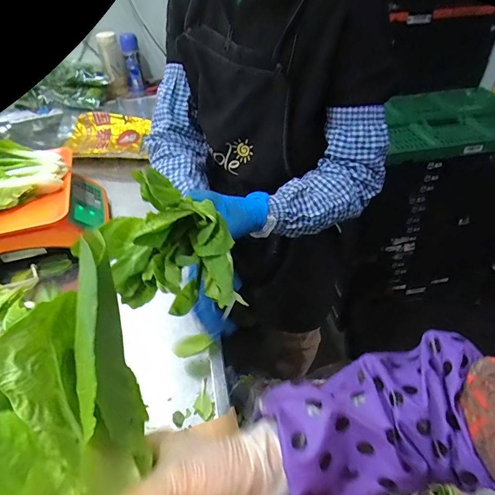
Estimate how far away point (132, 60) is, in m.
1.364
